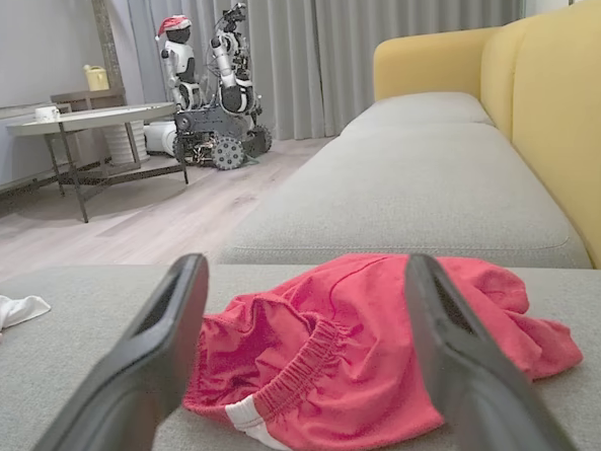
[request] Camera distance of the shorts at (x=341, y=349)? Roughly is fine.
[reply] The shorts at (x=341, y=349) sits 31 cm from the camera.
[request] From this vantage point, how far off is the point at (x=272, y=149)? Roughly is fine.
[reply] The point at (x=272, y=149) is at a depth of 362 cm.
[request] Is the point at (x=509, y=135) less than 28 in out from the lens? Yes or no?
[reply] No.
